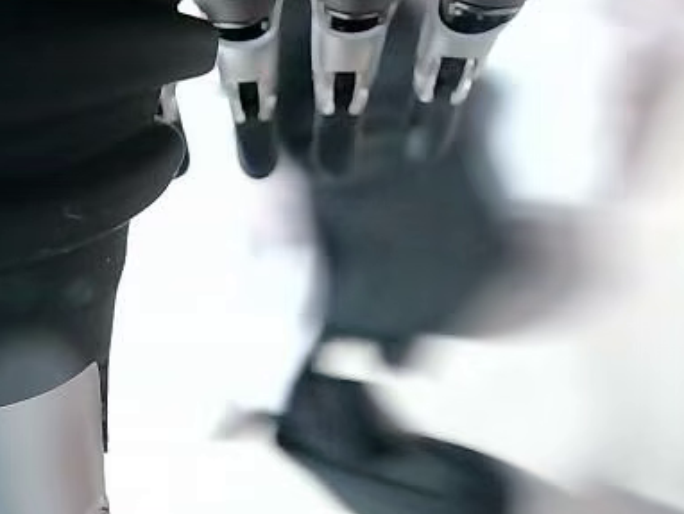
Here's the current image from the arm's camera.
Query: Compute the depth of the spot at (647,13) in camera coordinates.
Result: 27.6 centimeters
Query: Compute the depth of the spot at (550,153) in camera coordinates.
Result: 29.5 centimeters
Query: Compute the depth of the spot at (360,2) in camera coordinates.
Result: 13.0 centimeters
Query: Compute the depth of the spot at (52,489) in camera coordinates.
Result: 8.0 centimeters
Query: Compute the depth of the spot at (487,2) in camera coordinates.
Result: 13.2 centimeters
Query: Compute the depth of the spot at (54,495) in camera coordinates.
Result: 8.1 centimeters
